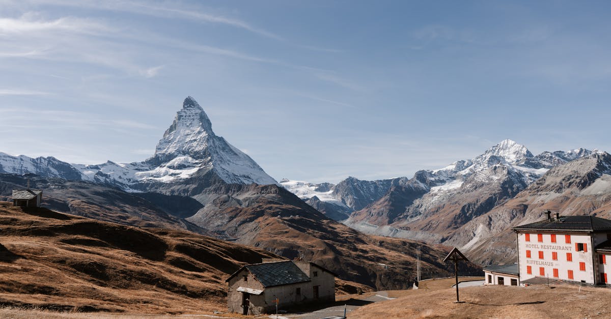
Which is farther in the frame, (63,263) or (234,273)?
(63,263)

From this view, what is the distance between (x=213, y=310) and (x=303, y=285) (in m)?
15.5

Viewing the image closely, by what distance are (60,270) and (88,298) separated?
55.4ft

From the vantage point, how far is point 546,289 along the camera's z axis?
1924 inches

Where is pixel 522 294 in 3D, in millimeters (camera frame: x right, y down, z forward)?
(22470, 13962, 47406)

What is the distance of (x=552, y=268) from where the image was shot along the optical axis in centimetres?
6322

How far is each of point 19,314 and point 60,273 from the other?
32893 mm

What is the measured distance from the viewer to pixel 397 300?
5778 centimetres

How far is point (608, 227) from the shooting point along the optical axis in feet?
194

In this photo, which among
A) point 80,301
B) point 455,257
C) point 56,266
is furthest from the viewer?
point 56,266

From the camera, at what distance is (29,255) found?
254 feet

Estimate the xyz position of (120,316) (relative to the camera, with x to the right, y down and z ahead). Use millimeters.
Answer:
(-20540, 17404, 50844)

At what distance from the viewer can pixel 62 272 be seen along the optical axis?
73.6 metres

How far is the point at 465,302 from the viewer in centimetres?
4594

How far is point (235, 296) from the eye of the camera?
210ft

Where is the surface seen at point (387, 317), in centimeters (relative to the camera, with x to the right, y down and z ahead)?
(798, 1547, 4475)

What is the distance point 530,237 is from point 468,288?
1688 centimetres

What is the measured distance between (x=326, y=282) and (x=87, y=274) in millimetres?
40766

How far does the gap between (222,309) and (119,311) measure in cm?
1981

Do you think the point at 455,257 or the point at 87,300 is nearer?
the point at 455,257

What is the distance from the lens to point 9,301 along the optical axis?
1935 inches

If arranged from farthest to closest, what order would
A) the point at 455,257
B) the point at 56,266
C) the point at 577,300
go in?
the point at 56,266, the point at 455,257, the point at 577,300

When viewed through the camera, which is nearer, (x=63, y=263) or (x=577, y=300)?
(x=577, y=300)
